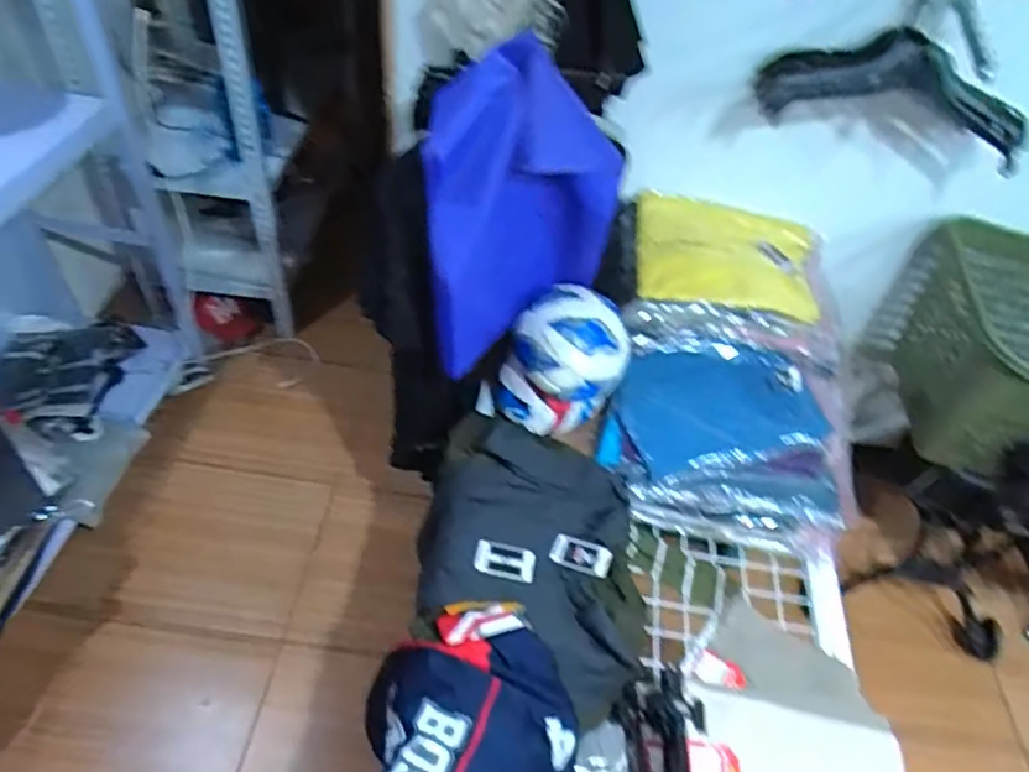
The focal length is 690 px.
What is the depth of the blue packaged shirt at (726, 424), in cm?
122.2
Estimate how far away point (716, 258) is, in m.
1.31
